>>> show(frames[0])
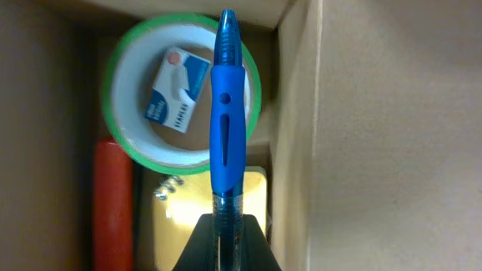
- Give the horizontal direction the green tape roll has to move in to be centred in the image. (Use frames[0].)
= right
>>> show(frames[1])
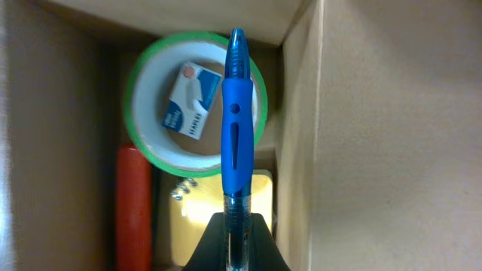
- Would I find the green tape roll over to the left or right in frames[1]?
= left
